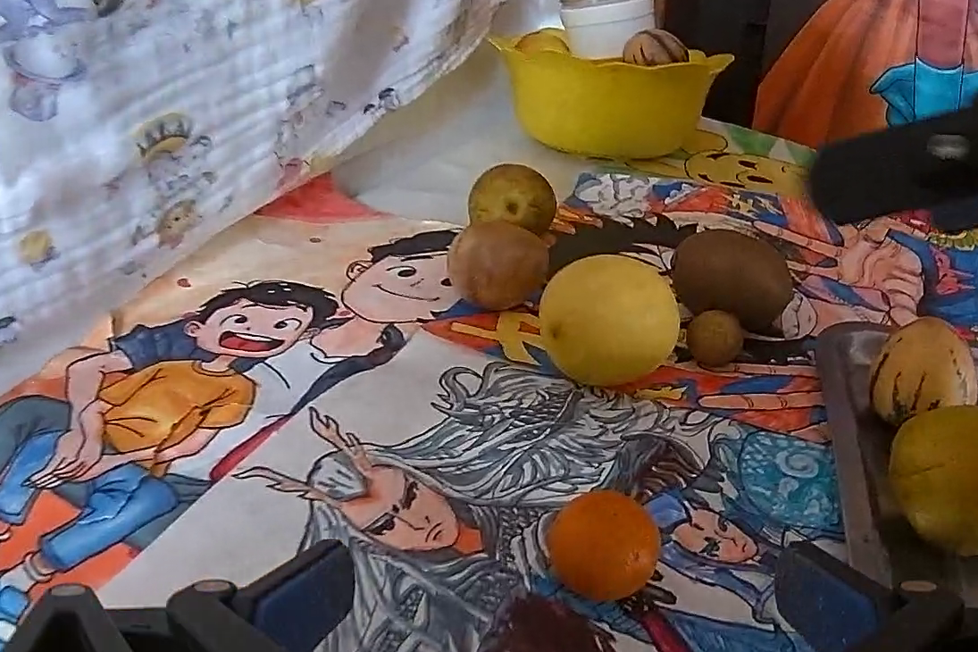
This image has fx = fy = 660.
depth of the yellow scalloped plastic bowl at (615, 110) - 50.2 cm
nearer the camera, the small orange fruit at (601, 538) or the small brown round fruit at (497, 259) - The small orange fruit
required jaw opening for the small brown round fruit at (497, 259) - 4.8 cm
